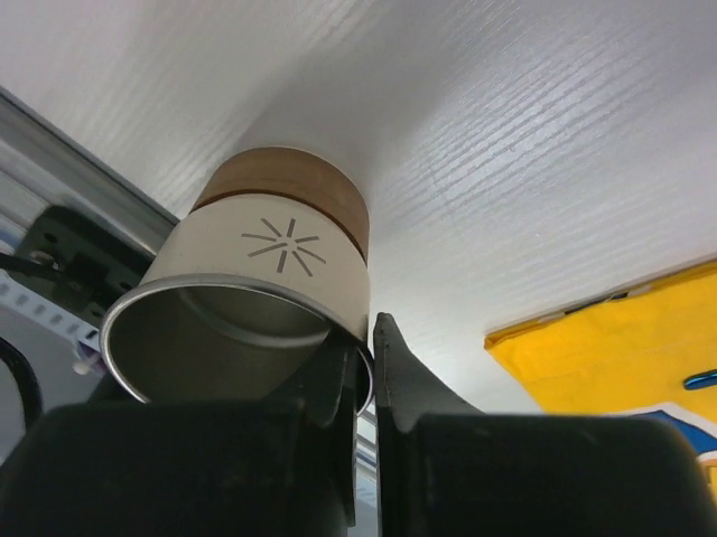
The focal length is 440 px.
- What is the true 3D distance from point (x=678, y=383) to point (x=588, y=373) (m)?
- About 0.045 metres
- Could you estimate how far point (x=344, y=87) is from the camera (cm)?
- About 14.8 centimetres
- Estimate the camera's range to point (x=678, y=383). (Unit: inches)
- About 8.8 inches
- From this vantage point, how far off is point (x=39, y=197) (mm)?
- About 206 millimetres
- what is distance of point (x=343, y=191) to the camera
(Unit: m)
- About 0.157 metres
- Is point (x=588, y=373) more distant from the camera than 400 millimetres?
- No
